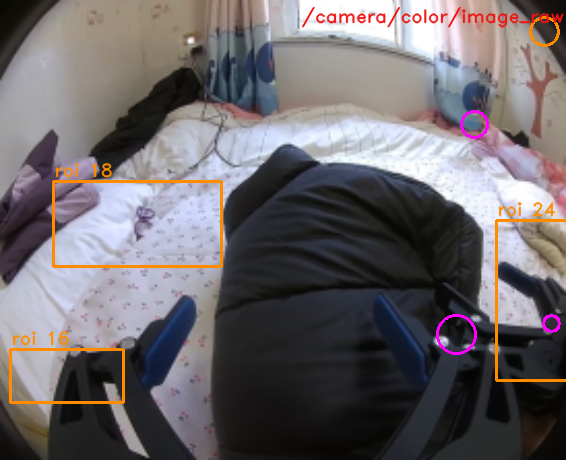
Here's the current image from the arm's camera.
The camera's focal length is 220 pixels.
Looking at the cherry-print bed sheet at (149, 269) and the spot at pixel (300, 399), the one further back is the cherry-print bed sheet at (149, 269).
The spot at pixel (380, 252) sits 17 cm from the camera.
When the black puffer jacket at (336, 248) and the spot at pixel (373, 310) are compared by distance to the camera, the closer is the spot at pixel (373, 310).
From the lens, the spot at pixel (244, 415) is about 10 cm away.
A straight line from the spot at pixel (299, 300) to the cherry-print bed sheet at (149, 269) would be 33 cm long.
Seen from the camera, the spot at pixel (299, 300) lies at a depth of 15 cm.
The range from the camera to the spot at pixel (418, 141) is 71 cm.
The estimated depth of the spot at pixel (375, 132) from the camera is 73 cm.
